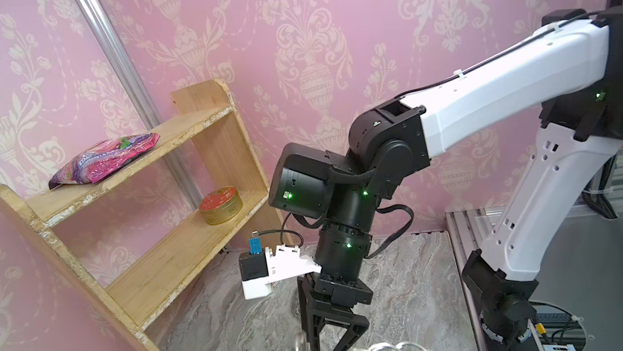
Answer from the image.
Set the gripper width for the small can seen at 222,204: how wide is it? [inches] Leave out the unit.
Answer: 3.7
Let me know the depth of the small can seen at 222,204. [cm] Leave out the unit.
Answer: 66.0
